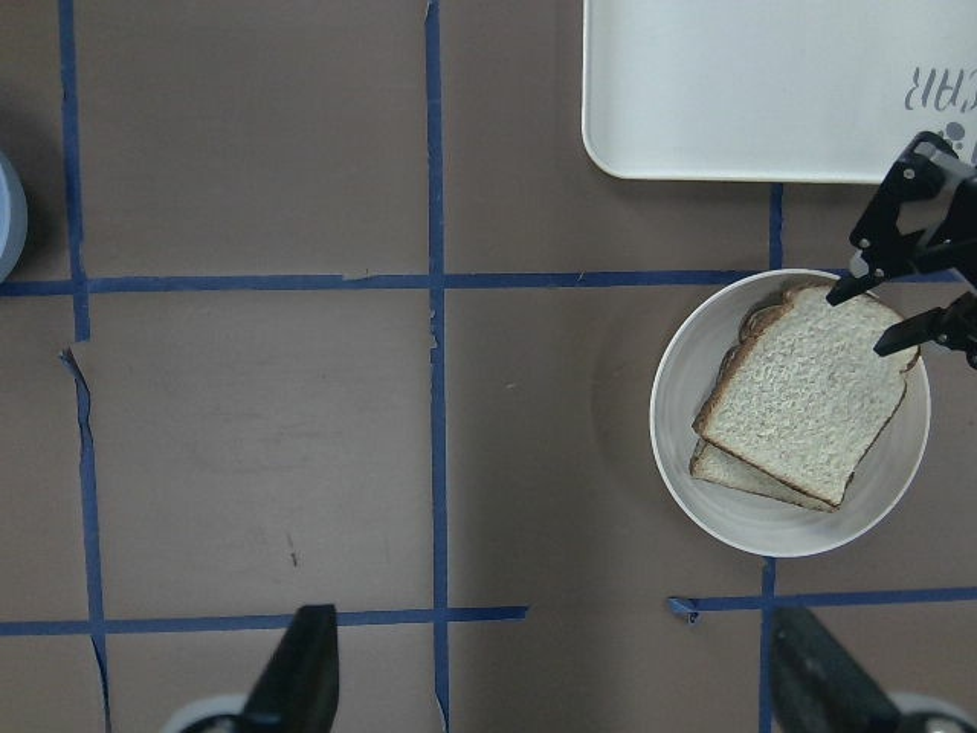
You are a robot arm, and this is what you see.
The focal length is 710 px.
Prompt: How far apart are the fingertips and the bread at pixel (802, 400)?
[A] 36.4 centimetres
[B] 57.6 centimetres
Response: A

